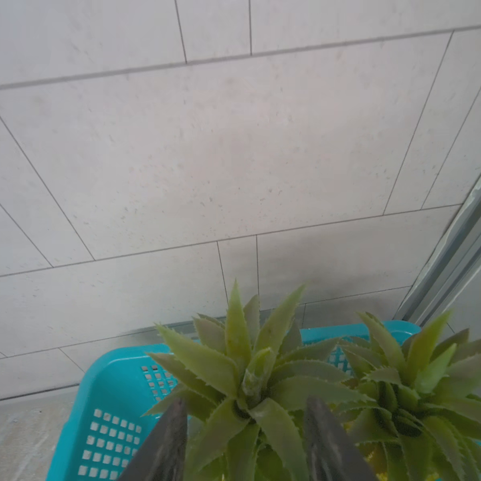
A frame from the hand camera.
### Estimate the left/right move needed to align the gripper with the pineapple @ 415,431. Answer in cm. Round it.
10 centimeters to the right

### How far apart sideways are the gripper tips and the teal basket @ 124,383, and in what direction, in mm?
131 millimeters to the left

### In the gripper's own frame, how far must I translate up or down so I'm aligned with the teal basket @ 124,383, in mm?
157 millimeters down

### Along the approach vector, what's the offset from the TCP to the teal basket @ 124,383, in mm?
139 millimeters

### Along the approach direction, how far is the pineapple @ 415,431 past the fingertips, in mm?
34 millimeters

